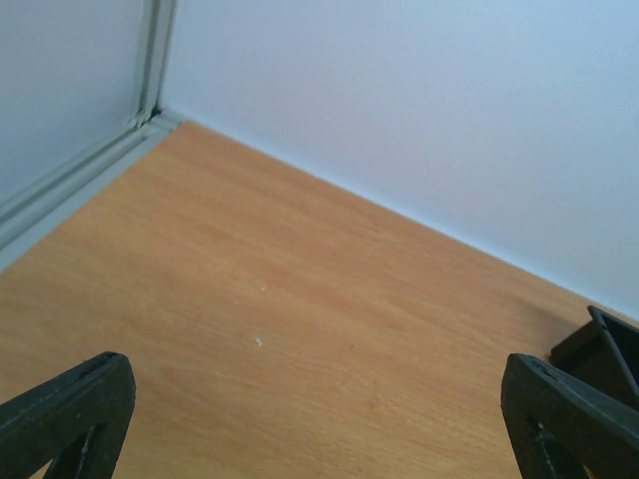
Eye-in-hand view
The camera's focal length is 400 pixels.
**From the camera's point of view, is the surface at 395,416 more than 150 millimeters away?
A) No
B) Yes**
B

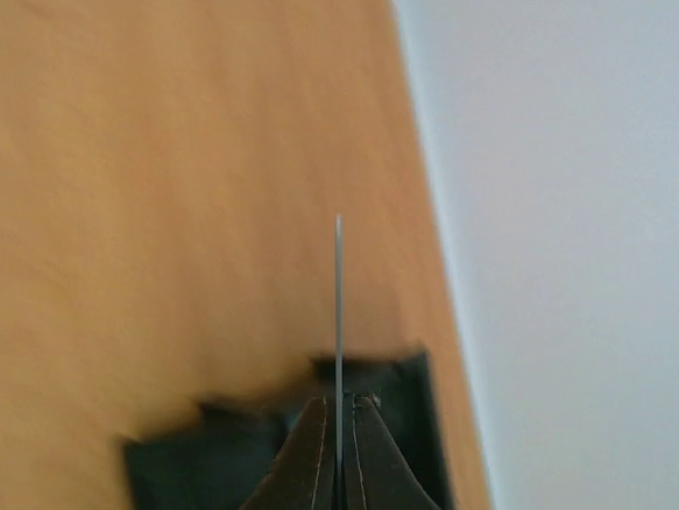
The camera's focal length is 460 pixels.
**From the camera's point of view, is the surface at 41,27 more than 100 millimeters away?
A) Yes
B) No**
A

